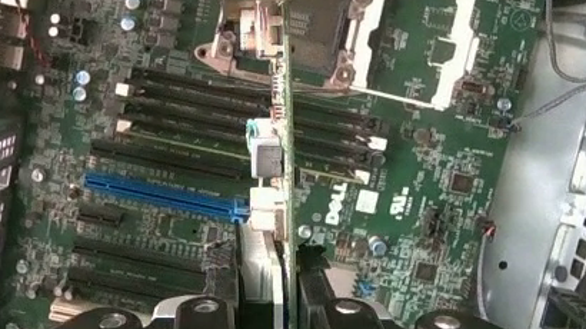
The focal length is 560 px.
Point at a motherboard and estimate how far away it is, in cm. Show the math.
Position in the image: (146, 96)
Endpoints: (28, 78), (517, 103)
Apparent span = sqrt((517 - 28)^2 + (103 - 78)^2) = 490 px
True span: about 29.0 cm
Depth = focal length * true span / apparent span = 560 * 29.0 / 490 = 33.1 cm
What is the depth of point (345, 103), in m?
0.332
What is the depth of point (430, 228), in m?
0.334
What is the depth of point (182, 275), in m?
0.343
